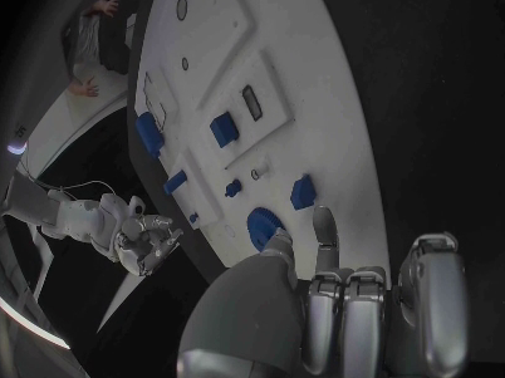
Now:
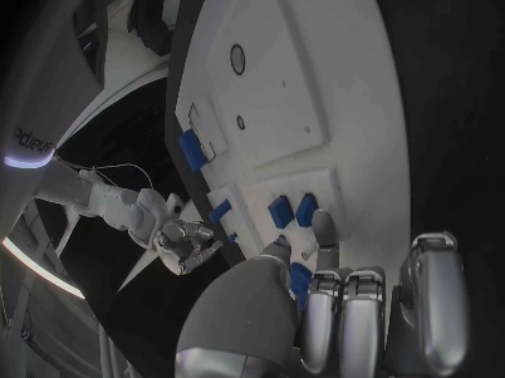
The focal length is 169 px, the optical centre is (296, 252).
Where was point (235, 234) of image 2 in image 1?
[196, 214]
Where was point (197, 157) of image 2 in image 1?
[153, 137]
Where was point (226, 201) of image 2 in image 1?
[182, 172]
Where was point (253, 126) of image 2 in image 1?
[195, 60]
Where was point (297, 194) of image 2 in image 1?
[236, 99]
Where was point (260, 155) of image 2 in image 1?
[203, 84]
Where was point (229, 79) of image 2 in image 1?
[175, 30]
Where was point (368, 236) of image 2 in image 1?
[314, 106]
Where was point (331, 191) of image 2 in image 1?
[265, 69]
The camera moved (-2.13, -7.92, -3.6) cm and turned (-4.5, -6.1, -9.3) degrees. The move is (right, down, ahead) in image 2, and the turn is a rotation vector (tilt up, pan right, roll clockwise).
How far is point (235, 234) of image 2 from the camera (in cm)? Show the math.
In image 1: (196, 214)
Lens distortion: too large to triangulate
Depth ≈ 31.8 cm
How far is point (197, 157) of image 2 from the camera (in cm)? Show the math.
In image 1: (153, 137)
Lens distortion: too large to triangulate
Depth ≈ 25.3 cm
